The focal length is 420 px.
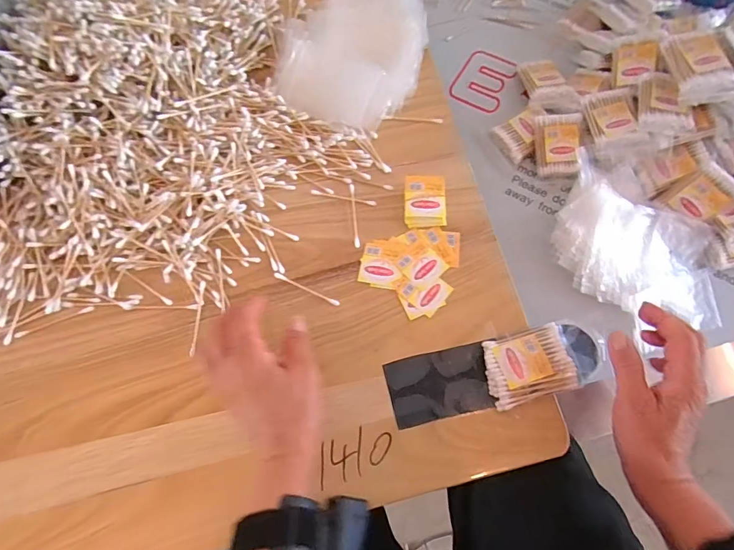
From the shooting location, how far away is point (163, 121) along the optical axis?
45.2 centimetres

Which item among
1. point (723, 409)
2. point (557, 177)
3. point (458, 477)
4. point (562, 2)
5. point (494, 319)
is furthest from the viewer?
point (723, 409)

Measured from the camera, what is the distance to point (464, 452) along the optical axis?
1.190 feet

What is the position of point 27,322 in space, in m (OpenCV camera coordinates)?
(-0.314, 0.045, 0.415)

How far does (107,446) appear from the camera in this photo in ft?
1.245

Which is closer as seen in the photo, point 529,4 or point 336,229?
point 336,229

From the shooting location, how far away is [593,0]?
568 mm

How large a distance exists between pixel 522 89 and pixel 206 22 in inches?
15.18

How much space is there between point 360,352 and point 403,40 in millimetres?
344

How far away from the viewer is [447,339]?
1.307ft

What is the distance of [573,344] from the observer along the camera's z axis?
1.257 feet

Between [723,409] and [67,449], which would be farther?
[723,409]

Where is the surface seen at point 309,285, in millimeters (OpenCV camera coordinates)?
(-55, 11, 422)

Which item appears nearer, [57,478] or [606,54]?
[57,478]

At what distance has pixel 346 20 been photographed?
477mm

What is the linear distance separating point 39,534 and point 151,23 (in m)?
0.469

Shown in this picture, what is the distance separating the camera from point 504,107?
544 mm

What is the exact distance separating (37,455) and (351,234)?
0.333 m

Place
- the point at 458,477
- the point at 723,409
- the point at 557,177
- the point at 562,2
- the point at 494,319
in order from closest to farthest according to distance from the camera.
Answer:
the point at 458,477 < the point at 494,319 < the point at 557,177 < the point at 562,2 < the point at 723,409

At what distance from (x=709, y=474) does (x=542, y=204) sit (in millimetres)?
718

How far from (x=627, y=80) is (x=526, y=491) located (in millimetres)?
480

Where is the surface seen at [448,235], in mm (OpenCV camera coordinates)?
(86, -40, 432)

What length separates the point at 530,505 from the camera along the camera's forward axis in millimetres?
361
